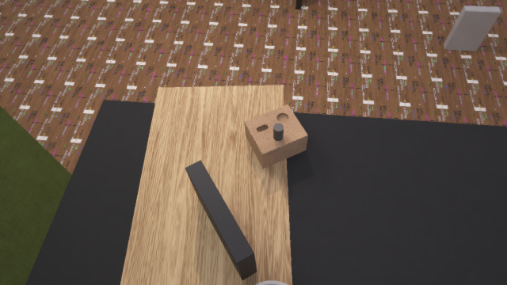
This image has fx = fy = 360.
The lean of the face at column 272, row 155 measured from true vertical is 0 deg.
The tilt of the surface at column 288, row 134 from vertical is 90 deg.
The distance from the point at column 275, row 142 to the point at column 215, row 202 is 14.8 cm.
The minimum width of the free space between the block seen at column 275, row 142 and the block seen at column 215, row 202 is 8.7 cm.
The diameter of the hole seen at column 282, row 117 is 1.9 cm.
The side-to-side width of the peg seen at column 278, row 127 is 1.5 cm.
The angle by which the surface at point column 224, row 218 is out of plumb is 90 deg.
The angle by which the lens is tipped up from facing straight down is 32 deg.
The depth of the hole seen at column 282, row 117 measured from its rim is 0.5 cm.
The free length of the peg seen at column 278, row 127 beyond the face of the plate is 2.6 cm.
